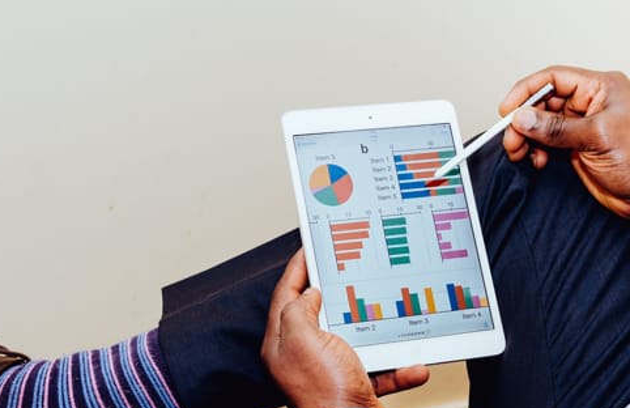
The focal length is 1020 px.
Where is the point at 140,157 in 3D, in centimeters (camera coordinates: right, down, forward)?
(-18, -5, 109)

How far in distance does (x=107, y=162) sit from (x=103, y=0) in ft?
0.55

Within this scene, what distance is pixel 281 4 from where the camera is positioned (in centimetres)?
106

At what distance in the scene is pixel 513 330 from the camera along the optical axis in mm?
850

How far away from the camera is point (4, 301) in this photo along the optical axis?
1097mm

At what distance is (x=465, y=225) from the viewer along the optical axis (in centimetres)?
89

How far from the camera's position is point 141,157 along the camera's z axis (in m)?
1.09

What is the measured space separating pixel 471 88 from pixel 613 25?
0.21m

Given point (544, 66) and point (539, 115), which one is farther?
point (544, 66)

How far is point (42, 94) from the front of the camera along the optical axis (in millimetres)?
1026

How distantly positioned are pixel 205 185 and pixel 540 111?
417mm

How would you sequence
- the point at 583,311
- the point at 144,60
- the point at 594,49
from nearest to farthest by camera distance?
the point at 583,311
the point at 144,60
the point at 594,49

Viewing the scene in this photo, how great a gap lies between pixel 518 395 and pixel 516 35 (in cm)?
52

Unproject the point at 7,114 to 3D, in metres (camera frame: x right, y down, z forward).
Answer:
(-0.29, -0.09, 1.02)

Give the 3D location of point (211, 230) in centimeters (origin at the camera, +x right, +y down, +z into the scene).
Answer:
(-11, 3, 116)

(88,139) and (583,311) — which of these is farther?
(88,139)

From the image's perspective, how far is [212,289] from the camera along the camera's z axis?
2.94ft

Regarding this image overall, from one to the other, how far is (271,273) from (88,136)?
296 mm

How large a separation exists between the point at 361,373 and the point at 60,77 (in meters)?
0.45

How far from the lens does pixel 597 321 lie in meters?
0.79

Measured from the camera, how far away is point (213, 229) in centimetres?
116

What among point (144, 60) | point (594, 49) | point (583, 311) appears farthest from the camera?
point (594, 49)
